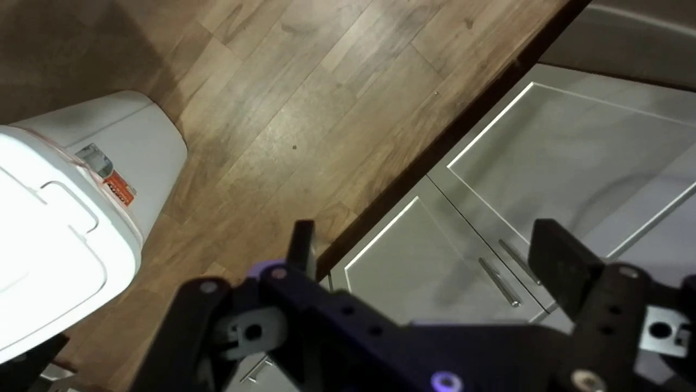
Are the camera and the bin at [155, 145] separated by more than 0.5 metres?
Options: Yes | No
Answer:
Yes
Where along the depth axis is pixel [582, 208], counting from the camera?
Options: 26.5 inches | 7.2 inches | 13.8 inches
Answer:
26.5 inches
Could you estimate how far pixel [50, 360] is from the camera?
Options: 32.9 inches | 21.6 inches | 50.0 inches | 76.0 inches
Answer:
50.0 inches
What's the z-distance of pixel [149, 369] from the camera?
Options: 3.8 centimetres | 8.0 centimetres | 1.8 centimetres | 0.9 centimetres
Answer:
8.0 centimetres
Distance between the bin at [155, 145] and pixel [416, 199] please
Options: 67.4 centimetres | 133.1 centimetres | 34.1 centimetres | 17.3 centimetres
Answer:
67.4 centimetres
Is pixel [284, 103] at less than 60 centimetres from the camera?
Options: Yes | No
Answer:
No
